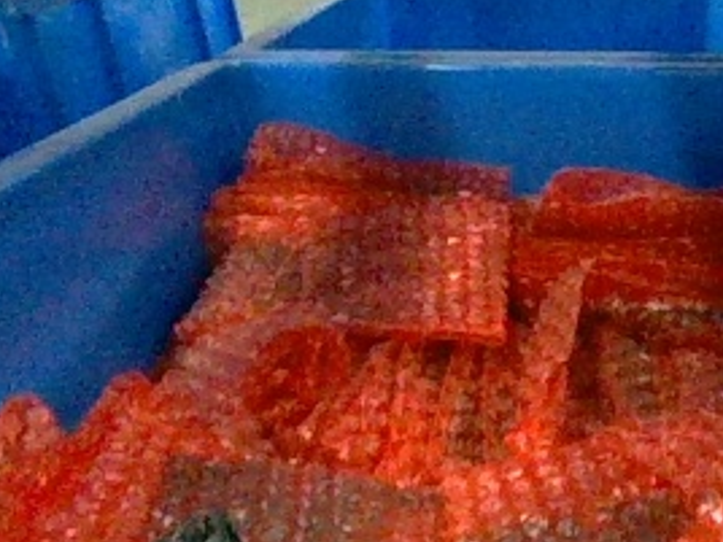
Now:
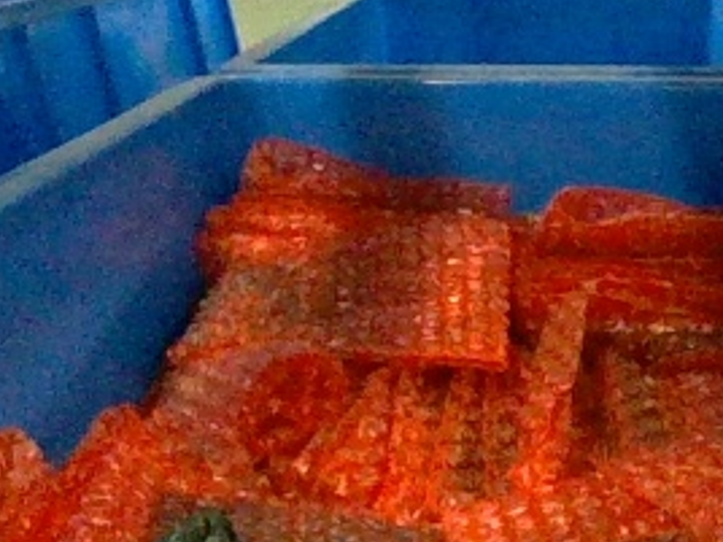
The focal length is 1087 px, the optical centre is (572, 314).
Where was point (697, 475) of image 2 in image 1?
[687, 440]
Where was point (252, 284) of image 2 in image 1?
[257, 262]
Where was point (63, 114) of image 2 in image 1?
[70, 98]
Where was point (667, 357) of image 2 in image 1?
[662, 334]
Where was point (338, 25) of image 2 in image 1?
[340, 13]
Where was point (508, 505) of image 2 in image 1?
[505, 469]
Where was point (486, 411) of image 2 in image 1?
[485, 383]
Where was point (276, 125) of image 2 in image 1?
[279, 109]
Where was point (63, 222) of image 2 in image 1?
[74, 199]
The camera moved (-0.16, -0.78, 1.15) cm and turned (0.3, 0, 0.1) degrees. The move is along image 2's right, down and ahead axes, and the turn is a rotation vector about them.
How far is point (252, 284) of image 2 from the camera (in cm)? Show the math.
Same point in image 1: (257, 262)
Lens distortion: small
Without the rotation = (257, 262) rotated by (-0.3, 0, -0.1) degrees = (257, 268)
Parallax in y = 268 − 284 = -16 px
Pixels from centre = 268 − 314 = -46 px
Depth = (focal length × move down − pixels from centre × move ahead) ÷ parallax = (1087 × (-0.78) − (-46) × 1.15) ÷ (-16) = (-847.86 − (-52.9)) ÷ (-16) = -794.96 ÷ (-16) = 49.7 cm
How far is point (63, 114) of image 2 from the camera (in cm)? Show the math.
Same point in image 1: (70, 98)
Lens distortion: small
Without the rotation = (70, 98) rotated by (-0.3, 0, -0.1) degrees = (70, 105)
Parallax in y = 105 − 114 = -9 px, too small to triangulate
Depth ≈ 70.6 cm
